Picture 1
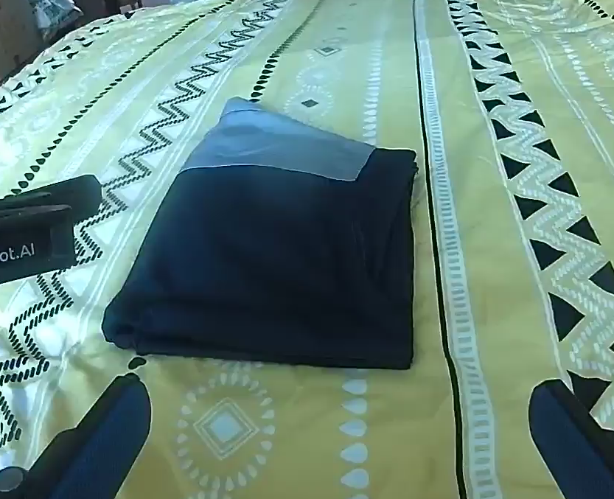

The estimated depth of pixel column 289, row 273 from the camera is 34.7 cm.
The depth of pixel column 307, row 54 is 73.1 cm.
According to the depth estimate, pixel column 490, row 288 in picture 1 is 33.6 cm from the camera.
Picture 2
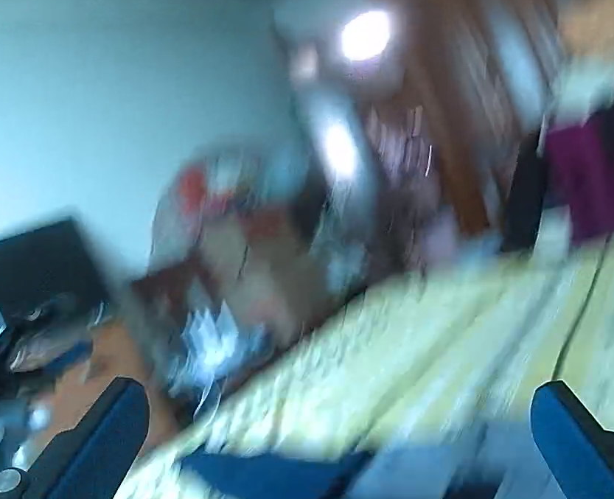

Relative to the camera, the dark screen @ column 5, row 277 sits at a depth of 145.0 cm.
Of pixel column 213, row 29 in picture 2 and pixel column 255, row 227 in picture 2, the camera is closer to pixel column 255, row 227 in picture 2.
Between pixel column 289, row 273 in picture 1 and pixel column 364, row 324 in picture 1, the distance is 7.2 cm.
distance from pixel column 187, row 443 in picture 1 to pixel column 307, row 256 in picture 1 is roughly 16.9 cm
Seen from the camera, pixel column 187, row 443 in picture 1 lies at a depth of 26.7 cm.
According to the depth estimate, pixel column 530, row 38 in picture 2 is 160.8 cm from the camera.
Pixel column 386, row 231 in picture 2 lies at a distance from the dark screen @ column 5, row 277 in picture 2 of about 199.2 cm.
